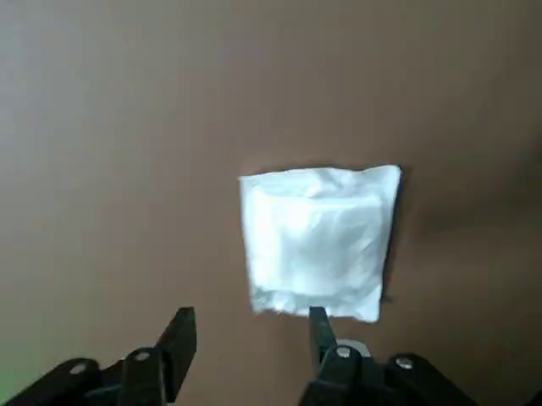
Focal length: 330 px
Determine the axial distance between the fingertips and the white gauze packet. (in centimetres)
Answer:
approximately 3.8cm
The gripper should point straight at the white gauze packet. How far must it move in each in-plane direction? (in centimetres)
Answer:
3.4cm to the right; 3.9cm up
